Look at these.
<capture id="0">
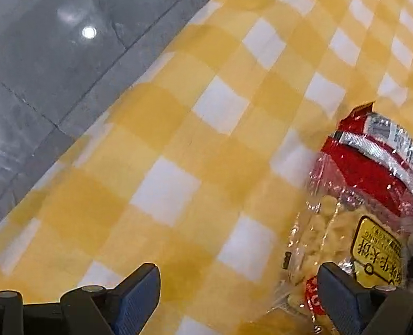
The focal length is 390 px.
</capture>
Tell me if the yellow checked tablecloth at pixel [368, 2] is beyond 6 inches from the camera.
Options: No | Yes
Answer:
Yes
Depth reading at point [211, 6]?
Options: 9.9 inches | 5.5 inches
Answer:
9.9 inches
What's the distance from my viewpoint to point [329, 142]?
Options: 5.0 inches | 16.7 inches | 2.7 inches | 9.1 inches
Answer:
9.1 inches
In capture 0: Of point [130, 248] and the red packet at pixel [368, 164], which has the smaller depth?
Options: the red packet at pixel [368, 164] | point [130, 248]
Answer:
point [130, 248]
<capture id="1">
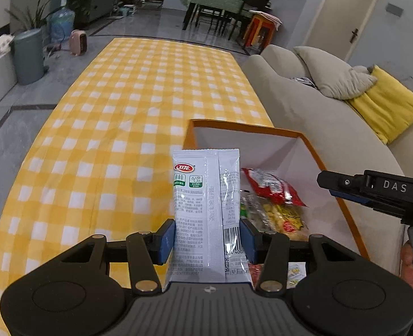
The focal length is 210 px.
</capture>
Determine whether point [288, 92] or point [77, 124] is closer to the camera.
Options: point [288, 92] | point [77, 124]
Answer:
point [77, 124]
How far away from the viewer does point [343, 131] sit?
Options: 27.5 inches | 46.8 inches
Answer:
27.5 inches
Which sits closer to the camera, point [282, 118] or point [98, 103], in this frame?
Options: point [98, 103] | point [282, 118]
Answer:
point [98, 103]
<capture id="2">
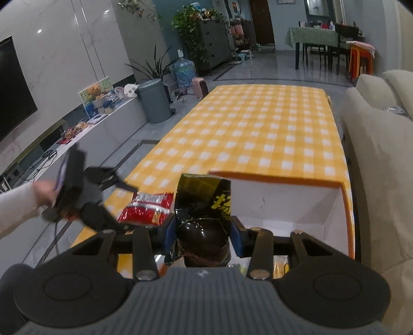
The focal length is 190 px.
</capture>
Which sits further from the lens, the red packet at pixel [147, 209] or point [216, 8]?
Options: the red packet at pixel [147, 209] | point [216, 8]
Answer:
point [216, 8]
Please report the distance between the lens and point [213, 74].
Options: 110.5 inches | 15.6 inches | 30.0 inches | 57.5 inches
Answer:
110.5 inches
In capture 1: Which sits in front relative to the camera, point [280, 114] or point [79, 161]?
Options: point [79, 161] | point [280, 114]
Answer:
point [79, 161]
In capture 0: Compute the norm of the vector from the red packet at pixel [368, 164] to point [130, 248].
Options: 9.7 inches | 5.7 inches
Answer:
5.7 inches
